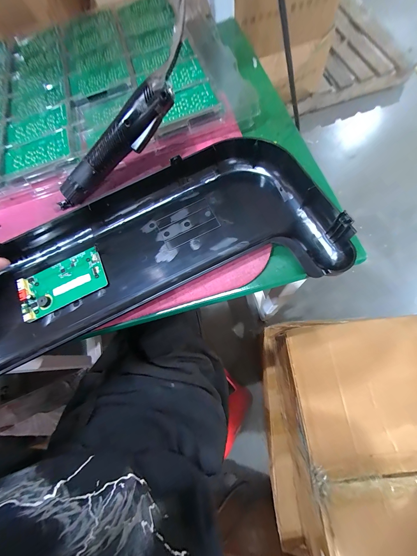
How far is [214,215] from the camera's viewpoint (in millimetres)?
299

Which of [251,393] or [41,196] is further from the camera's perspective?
[251,393]

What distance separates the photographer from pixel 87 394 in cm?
41.3

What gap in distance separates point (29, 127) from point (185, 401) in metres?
0.524

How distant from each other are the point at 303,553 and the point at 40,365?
86.0 centimetres

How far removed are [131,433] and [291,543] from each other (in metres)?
0.585

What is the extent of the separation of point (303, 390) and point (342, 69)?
1.521 meters

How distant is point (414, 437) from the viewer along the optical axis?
41.8 centimetres

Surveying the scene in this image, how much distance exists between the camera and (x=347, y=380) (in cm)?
45.8

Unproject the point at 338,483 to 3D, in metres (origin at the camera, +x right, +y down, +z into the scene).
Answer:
(0.224, 0.354, 0.399)

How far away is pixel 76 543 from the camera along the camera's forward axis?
19.7cm

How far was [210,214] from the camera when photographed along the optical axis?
0.987ft

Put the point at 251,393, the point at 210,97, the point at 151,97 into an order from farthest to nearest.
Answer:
the point at 251,393, the point at 210,97, the point at 151,97

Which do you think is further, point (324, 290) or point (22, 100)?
point (324, 290)

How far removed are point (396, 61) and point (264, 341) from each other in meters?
1.617

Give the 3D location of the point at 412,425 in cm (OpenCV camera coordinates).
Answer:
(37.4, 27.1, 42.4)

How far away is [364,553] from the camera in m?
0.373

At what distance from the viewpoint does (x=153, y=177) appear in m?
0.286

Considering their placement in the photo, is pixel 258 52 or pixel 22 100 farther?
pixel 258 52

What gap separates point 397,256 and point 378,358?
0.789 m

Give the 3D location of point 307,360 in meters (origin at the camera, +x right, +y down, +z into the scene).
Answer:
(0.201, 0.168, 0.467)

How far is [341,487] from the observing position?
39.8 cm

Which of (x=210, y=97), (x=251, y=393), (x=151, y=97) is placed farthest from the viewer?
(x=251, y=393)
